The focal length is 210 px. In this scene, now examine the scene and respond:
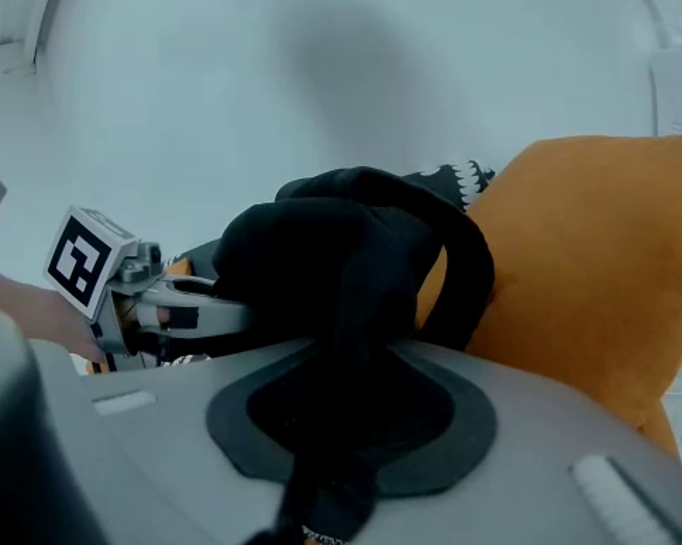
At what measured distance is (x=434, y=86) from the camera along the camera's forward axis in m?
0.33

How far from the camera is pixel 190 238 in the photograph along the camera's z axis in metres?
0.82

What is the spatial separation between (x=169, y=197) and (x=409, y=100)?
0.93 m

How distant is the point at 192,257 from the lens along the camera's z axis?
824 mm

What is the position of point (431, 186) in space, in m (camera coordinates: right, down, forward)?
(0.208, -0.192, 0.432)

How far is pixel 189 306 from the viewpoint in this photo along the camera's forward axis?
0.476 ft

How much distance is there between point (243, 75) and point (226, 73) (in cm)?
6.0

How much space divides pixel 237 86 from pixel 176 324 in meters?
0.62

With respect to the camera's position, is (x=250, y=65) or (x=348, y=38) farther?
(x=250, y=65)

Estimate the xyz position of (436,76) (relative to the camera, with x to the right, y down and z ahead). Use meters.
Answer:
(0.205, -0.422, 0.318)

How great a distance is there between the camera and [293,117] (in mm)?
449

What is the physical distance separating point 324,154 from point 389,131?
0.18 metres

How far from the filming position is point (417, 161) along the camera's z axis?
45.5cm

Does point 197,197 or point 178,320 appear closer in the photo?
point 178,320

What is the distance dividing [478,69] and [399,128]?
0.23 meters

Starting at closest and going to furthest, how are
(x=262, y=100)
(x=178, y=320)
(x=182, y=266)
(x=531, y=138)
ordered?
(x=178, y=320), (x=531, y=138), (x=262, y=100), (x=182, y=266)

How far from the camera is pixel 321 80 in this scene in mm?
378

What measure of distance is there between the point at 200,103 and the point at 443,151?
71.1 cm

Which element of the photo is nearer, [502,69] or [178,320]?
[178,320]

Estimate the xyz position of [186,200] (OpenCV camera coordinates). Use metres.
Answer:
(-0.598, -0.252, 0.696)

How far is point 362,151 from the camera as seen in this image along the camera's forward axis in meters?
0.47

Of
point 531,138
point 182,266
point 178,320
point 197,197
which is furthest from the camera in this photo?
point 182,266

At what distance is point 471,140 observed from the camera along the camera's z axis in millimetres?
387
